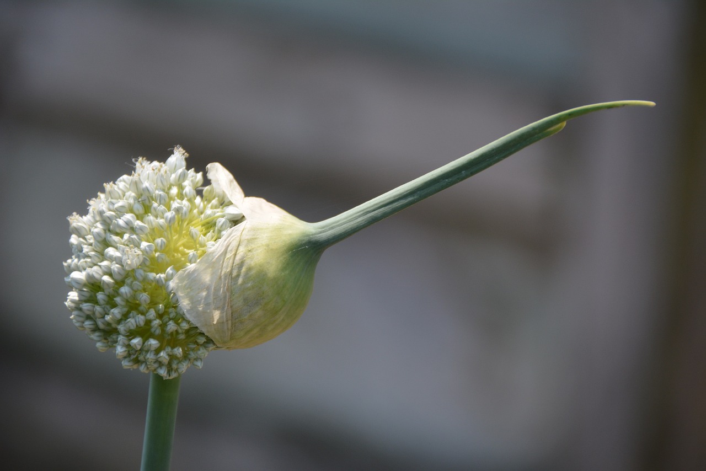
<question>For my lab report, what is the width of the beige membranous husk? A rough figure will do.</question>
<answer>0.04 m wide.</answer>
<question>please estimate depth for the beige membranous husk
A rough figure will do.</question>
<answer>It's about 0.17 m away.</answer>
